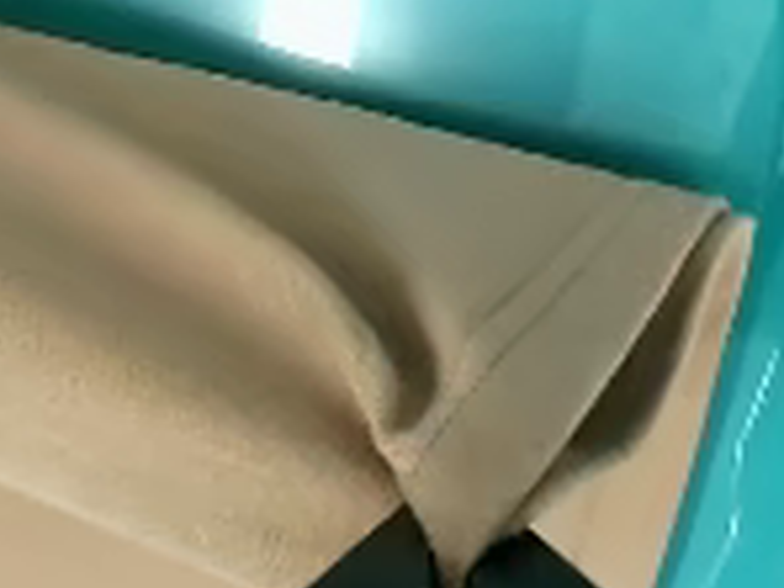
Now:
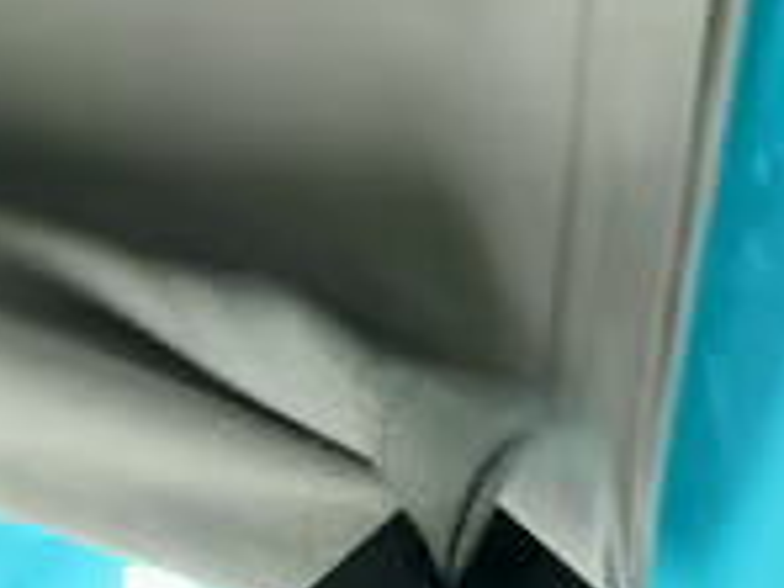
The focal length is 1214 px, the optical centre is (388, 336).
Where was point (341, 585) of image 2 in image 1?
on the gripper
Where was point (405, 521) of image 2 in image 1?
on the gripper
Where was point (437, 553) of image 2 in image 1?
on the gripper
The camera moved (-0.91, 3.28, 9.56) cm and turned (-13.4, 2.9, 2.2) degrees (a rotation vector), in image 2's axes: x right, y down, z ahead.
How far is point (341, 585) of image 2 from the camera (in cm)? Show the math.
Match in image 1: it moves with the camera, so can't triangulate
Depth by eye ~ 13.3 cm
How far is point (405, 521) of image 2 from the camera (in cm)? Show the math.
Match in image 1: it moves with the camera, so can't triangulate
Depth by eye ~ 15.2 cm
